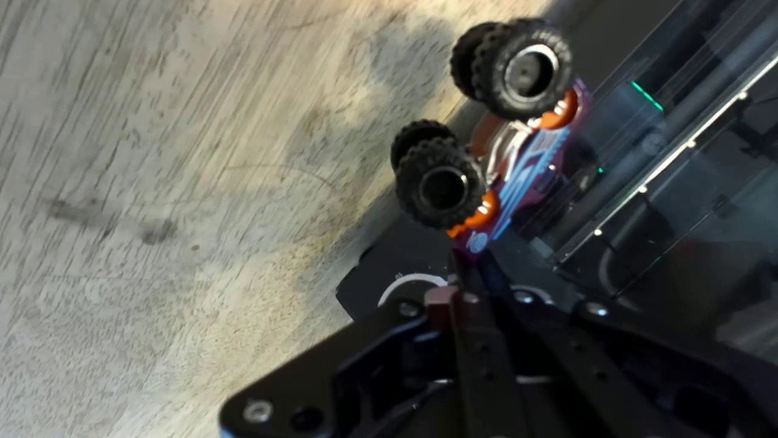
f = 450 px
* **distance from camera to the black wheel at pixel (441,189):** 0.14 m
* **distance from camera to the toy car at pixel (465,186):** 0.13 m
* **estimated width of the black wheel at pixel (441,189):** 0.03 m
